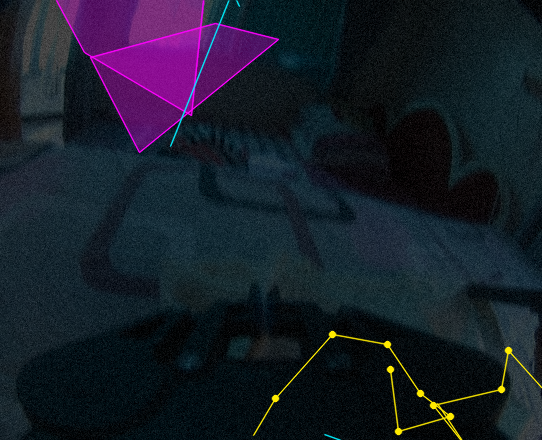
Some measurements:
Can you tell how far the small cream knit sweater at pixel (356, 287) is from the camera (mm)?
263
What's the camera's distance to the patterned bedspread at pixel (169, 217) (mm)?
276
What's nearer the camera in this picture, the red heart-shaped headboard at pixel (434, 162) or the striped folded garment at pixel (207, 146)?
striped folded garment
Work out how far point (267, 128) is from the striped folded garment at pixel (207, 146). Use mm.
1061
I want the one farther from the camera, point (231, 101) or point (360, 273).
point (231, 101)
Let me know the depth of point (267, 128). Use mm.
1713
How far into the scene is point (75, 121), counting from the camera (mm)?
1283
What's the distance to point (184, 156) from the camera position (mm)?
755
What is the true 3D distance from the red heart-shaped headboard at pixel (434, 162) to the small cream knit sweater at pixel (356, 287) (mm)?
1324
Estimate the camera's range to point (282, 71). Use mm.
1575
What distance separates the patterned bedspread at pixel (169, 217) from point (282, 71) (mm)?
1743
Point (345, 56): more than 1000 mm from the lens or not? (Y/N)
Y
